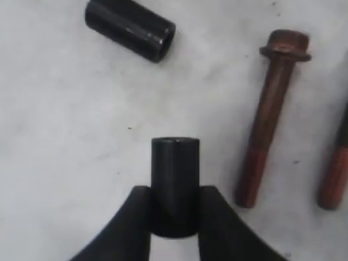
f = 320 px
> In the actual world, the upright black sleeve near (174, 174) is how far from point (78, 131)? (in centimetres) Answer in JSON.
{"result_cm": 6.0}
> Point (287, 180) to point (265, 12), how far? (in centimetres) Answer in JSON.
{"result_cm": 7.3}
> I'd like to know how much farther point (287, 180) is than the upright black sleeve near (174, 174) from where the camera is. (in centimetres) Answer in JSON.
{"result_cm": 3.2}
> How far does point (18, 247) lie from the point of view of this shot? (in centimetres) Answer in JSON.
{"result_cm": 15.8}
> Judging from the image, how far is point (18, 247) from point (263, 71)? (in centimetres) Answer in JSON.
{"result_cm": 14.0}
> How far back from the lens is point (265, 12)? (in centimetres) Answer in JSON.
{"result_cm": 13.5}
